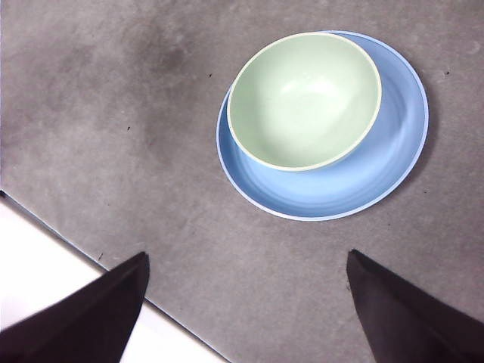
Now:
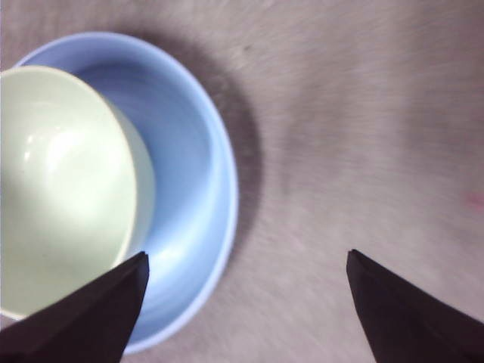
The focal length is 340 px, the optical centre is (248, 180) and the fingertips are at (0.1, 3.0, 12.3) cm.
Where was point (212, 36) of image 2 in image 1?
[425, 60]
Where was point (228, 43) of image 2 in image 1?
[435, 67]
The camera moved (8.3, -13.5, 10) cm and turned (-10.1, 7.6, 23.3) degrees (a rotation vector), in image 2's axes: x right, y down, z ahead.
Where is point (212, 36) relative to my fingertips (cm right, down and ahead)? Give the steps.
Match in image 1: (425, 60)
Lens distortion: small
With the camera's turn undone = (425, 60) rotated by (10.1, -7.6, -23.3) degrees = (311, -59)
Parallax in x = 311 - 212 = 99 px
Pixels from centre = 311 - 248 = 63 px
Depth = (focal length * move right - pixels from centre * move ahead) / parallax = (340 * 8.3 - 63 * 10) / 99 = (2822 - 630) / 99 = 2192 / 99 = 22.1 cm
Right of the camera = (x - centre x) * depth / focal length = (212 - 248) * 22.1 / 340 = -2.3 cm
Down from the camera = (y - centre y) * depth / focal length = (36 - 180) * 22.1 / 340 = -9.4 cm
Offset = (right, down, depth) - fingertips = (-2.3, -9.4, 22.1) - (0.1, 3.0, 12.3) = (-2.4, -12.4, 9.8) cm
If I closed now, would that point be between the fingertips? no
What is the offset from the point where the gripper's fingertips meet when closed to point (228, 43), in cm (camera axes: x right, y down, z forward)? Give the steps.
Match in image 1: (435, 67)
Lens distortion: small
With the camera's turn undone = (435, 67) rotated by (10.1, -7.6, -23.3) degrees = (323, -55)
Parallax in y = -55 - 43 = -98 px
Pixels from centre = -55 - 180 = -235 px
Depth = (focal length * move down - pixels from centre * move ahead) / parallax = (340 * (-13.5) - (-235) * 10) / (-98) = (-4590 - (-2350)) / (-98) = -2240 / (-98) = 22.9 cm
Right of the camera = (x - centre x) * depth / focal length = (228 - 248) * 22.9 / 340 = -1.3 cm
Down from the camera = (y - centre y) * depth / focal length = (43 - 180) * 22.9 / 340 = -9.2 cm
Offset = (right, down, depth) - fingertips = (-1.3, -9.2, 22.9) - (0.1, 3.0, 12.3) = (-1.4, -12.2, 10.6) cm
If I closed now, would that point be between the fingertips? no
